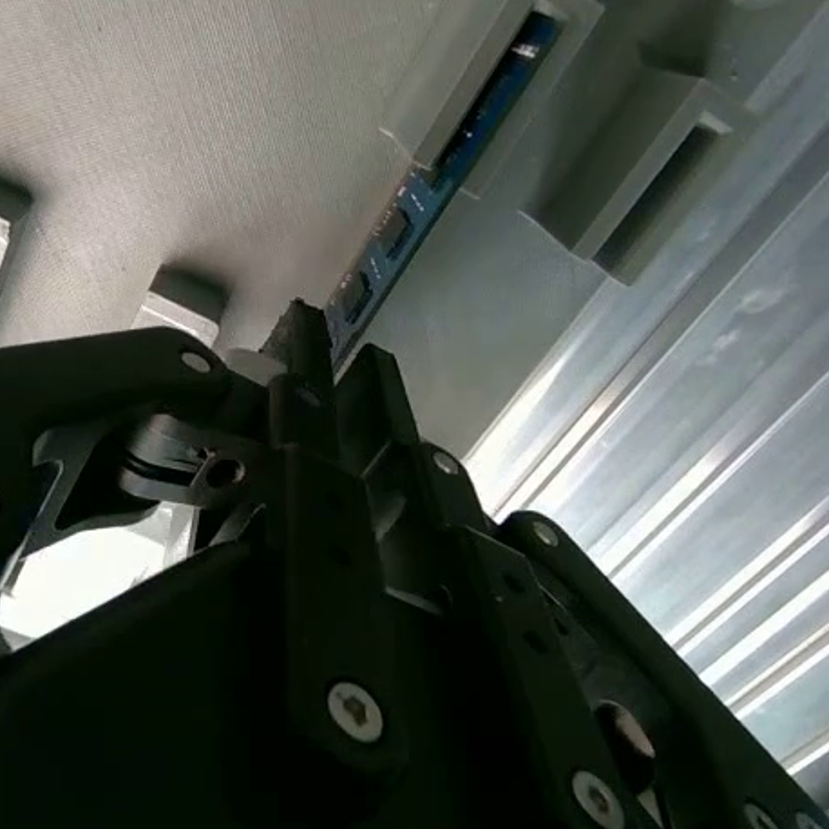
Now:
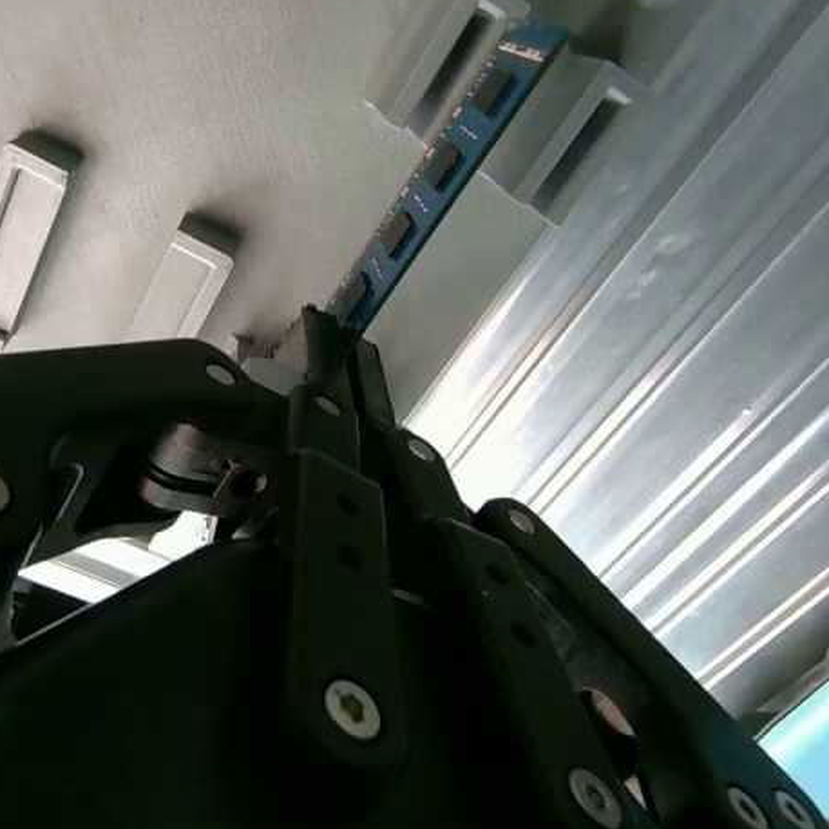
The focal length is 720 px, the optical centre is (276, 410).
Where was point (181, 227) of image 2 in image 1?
[155, 284]
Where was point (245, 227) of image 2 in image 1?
[233, 281]
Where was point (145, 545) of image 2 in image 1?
hidden
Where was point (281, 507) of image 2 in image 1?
on the gripper
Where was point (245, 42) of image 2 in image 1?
[231, 57]
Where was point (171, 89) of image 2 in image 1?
[138, 116]
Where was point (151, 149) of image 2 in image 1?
[115, 189]
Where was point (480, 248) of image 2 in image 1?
[523, 307]
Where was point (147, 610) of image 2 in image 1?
on the gripper
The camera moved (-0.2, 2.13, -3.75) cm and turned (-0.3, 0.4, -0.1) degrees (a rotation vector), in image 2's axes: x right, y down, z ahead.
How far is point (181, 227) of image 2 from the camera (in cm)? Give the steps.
Same point in image 1: (155, 284)
Lens distortion: small
Corrected for the turn = (155, 284) rotated by (0.3, -0.4, 0.1) degrees = (150, 280)
Disparity in y = 280 - 227 = 53 px
Pixels from centre = 280 - 410 = -130 px
Depth = (focal length · move down - pixels from centre · move ahead) / disparity = (720 · 2.13 - (-130) · (-3.75)) / 53 = (1533.6 - 487.5) / 53 = 1046.1 / 53 = 19.7 cm
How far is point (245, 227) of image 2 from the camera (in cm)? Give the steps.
Same point in image 1: (233, 281)
Lens distortion: small
Corrected for the turn = (233, 281) rotated by (0.3, -0.4, 0.1) degrees = (228, 277)
Disparity in y = 277 - 227 = 50 px
Pixels from centre = 277 - 410 = -133 px
Depth = (focal length · move down - pixels from centre · move ahead) / disparity = (720 · 2.13 - (-133) · (-3.75)) / 50 = (1533.6 - 498.75) / 50 = 1034.85 / 50 = 20.7 cm
